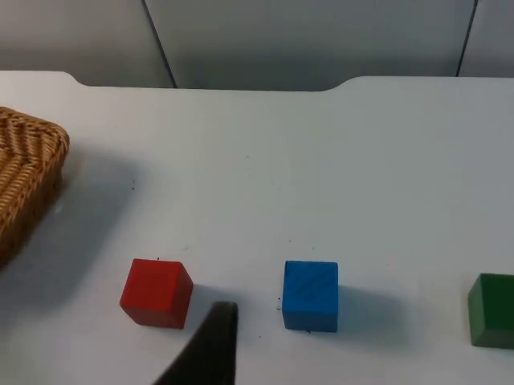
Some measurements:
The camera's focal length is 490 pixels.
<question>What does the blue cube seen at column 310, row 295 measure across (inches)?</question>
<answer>roughly 1.9in</answer>
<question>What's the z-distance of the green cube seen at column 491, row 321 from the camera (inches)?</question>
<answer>roughly 15.9in</answer>
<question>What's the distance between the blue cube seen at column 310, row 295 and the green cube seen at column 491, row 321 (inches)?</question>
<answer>roughly 5.8in</answer>
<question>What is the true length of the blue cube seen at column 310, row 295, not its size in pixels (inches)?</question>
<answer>roughly 2.7in</answer>
